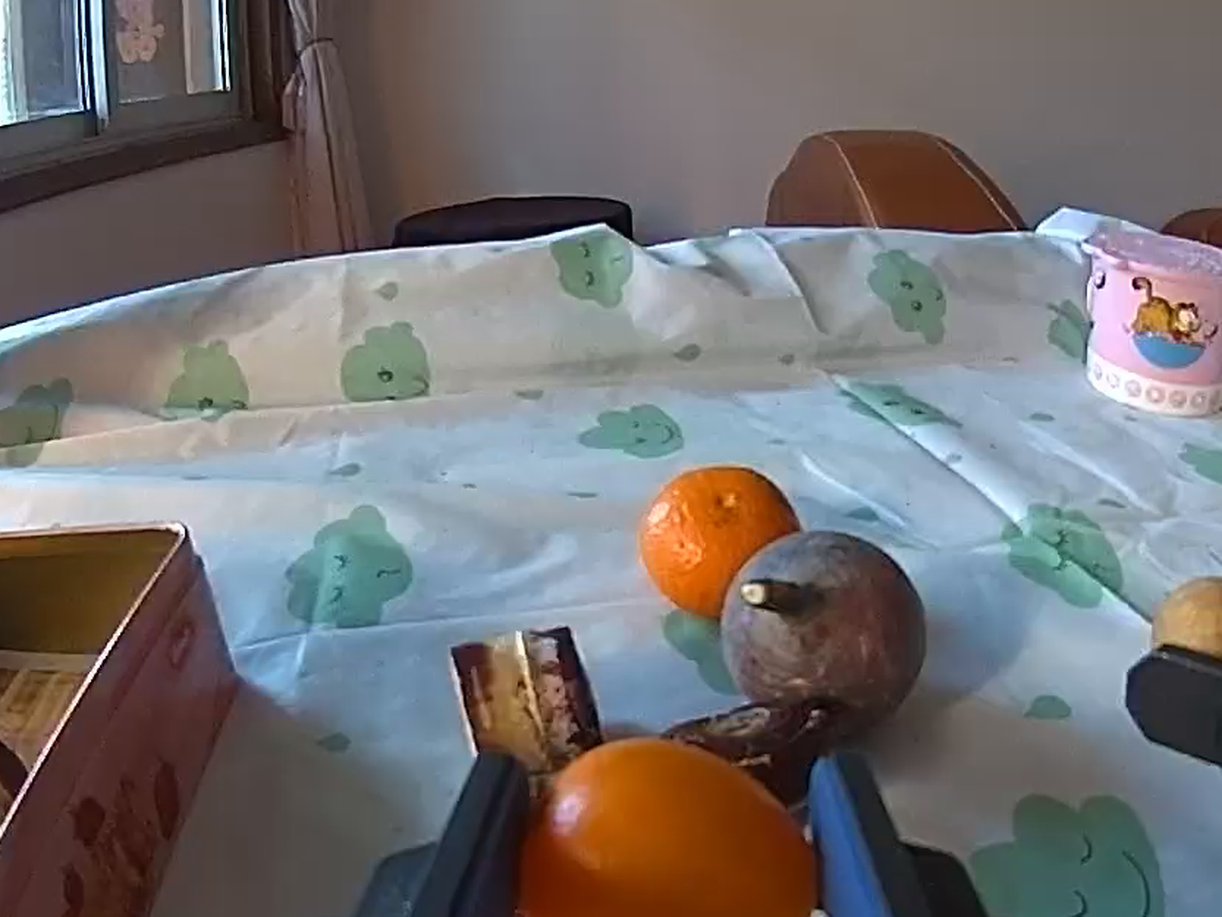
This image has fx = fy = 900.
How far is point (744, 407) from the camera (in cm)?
41.3
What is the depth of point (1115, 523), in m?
0.309
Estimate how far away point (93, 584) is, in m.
0.219
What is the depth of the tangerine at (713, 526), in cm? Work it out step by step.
Real size ≈ 4.5 cm
Opposite edges: (656, 589), (762, 474)
Size in pixels = √((762 − 656)² + (589 − 474)²) = 156 px
Depth = focal length × real size ÷ size in pixels = 900 × 4.5 ÷ 156 = 26.0 cm
